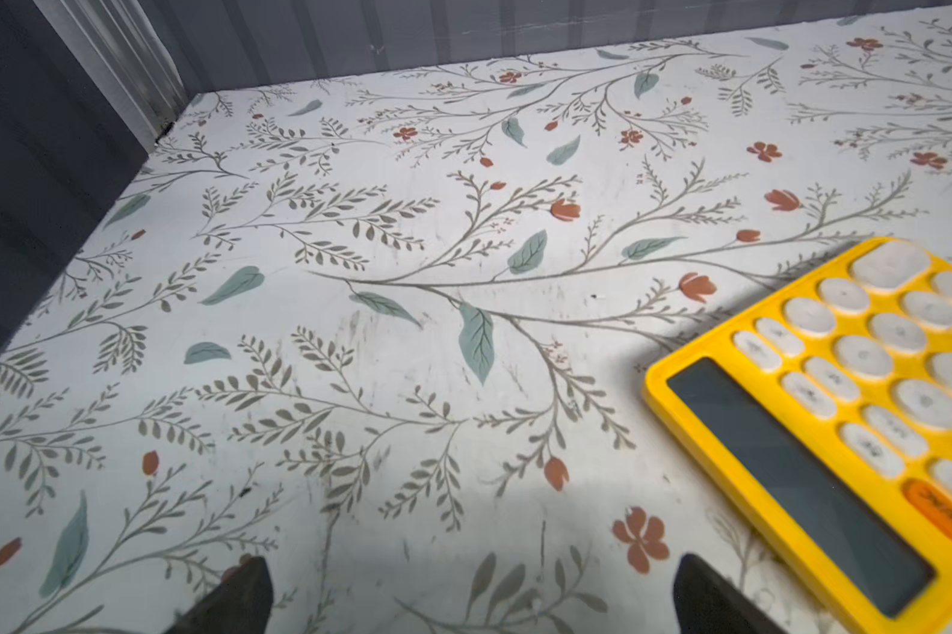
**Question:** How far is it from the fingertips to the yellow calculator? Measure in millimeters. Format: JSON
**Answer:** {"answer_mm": 131}

